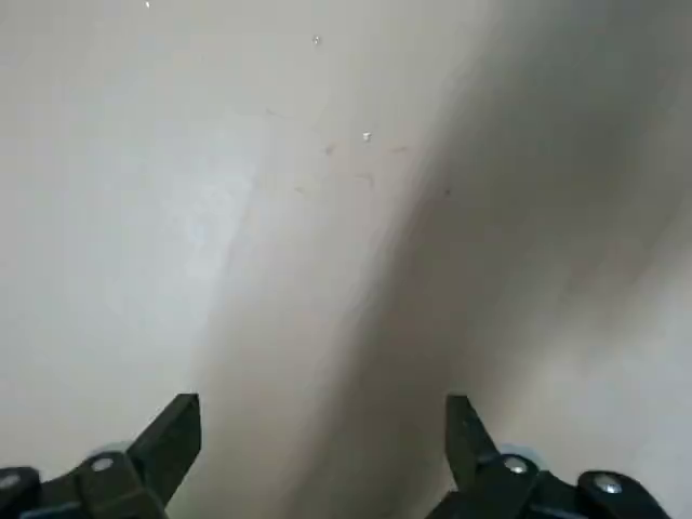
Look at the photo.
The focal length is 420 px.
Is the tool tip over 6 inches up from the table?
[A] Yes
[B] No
[A]
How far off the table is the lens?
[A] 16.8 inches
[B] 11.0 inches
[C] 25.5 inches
[A]
